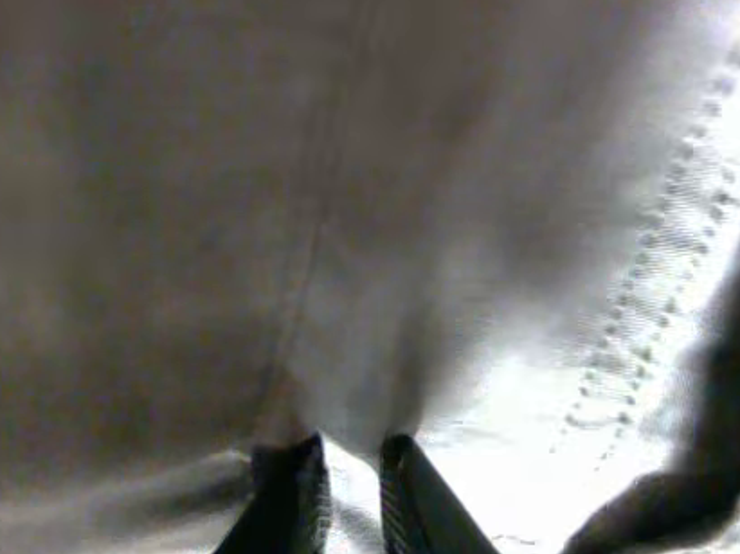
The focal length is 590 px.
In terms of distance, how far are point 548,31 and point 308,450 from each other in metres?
0.072

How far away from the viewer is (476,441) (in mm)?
111

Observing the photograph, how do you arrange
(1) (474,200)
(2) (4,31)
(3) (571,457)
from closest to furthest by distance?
(2) (4,31) < (1) (474,200) < (3) (571,457)

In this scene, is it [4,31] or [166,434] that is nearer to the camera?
[4,31]

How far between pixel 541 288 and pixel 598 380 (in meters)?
0.025

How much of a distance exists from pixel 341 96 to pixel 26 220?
45 mm

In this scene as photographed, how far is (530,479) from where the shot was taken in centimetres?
11.8

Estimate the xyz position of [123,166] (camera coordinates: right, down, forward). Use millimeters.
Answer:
(-32, -15, 75)

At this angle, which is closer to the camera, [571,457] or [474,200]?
[474,200]

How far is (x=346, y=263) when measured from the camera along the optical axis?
0.089 meters

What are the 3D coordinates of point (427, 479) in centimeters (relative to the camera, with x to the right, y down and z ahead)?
(0.7, 2.6, 7.6)

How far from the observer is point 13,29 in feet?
0.218

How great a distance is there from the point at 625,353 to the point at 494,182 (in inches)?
1.79

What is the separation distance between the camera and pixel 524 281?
0.099 m

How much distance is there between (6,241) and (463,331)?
0.070 metres

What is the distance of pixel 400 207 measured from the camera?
8.8 centimetres

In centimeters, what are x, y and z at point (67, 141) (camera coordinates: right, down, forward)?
(-3.9, -1.7, 7.3)

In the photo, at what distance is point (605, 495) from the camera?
4.98 inches

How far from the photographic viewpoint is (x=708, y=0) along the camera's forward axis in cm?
8.4

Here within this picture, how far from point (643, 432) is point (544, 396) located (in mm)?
28

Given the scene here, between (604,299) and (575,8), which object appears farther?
(604,299)

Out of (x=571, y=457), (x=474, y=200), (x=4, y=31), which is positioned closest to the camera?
(x=4, y=31)

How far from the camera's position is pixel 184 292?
84mm
